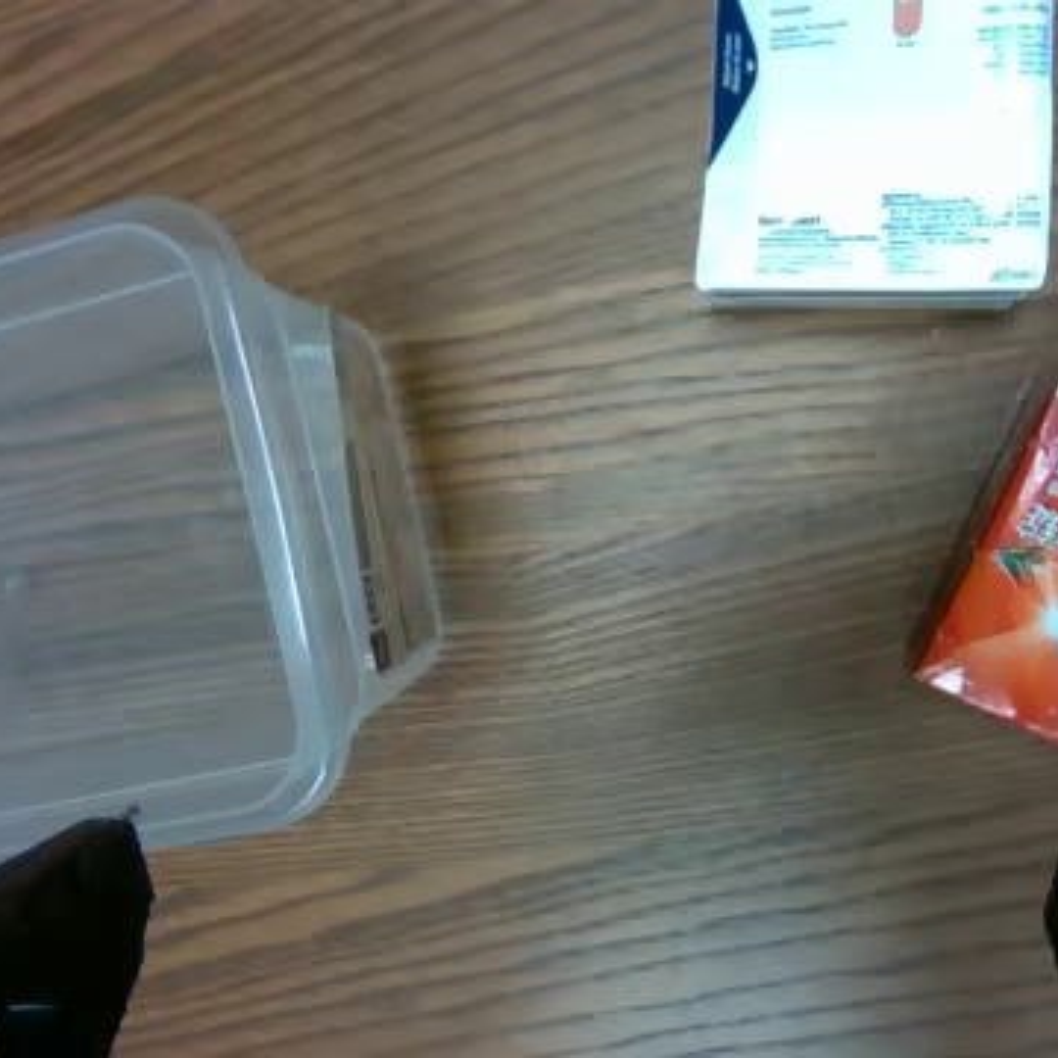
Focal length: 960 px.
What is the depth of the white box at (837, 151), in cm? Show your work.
Physical span ≈ 7.6 cm
Opposite edges: (711, 150), (1049, 155)
Span in pixels = sqrt((1049 - 711)^2 + (155 - 150)^2) = 338 px
Distance from the camera = focal length * physical span / span in pixels = 960 * 7.6 / 338 = 21.6 cm
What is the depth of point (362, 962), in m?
0.307
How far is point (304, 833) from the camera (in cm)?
30.8
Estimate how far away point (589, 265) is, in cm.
27.5
